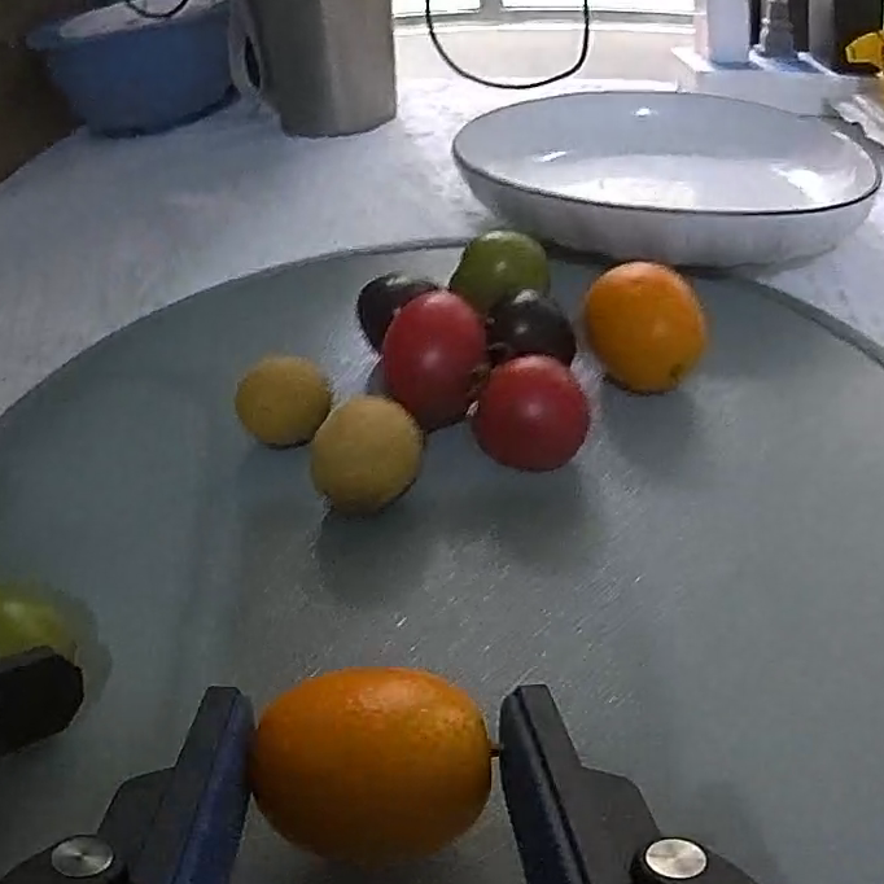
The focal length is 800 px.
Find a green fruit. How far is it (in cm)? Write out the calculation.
Pixel: (503, 261)
Opposite edges: (449, 285), (544, 253)
Size in the image = sqrt((544 - 449)^2 + (285 - 253)^2) = 100 px
True size: about 3.0 cm
Distance from the camera = focal length * true size / size in the image = 800 * 3.0 / 100 = 24.0 cm
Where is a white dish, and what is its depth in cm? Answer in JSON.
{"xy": [677, 179], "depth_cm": 31.6}
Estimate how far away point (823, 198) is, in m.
0.276
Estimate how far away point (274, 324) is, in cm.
27.0
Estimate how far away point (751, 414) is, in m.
0.201
